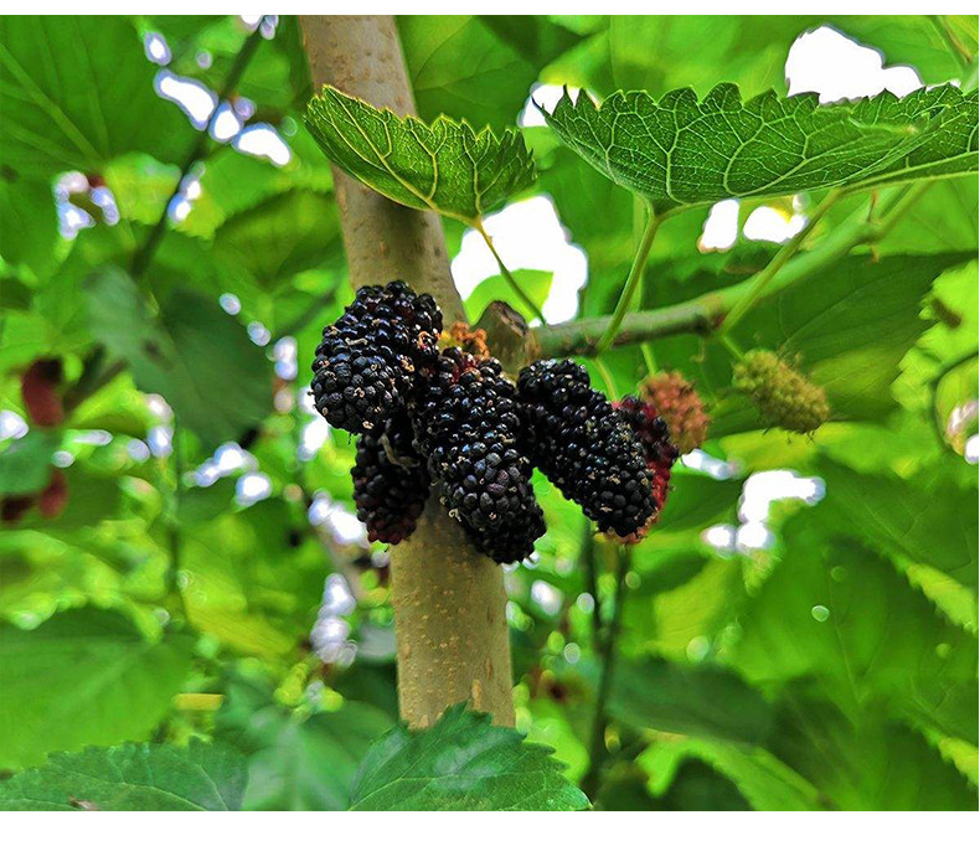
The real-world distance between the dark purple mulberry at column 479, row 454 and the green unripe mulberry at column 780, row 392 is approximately 6.5 centimeters.
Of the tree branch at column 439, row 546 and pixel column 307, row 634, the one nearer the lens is the tree branch at column 439, row 546.
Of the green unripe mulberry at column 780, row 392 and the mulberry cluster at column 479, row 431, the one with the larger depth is the green unripe mulberry.
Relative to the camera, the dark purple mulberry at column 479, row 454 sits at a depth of 16.8 centimeters.
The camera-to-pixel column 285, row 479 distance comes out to 30.0 centimeters.
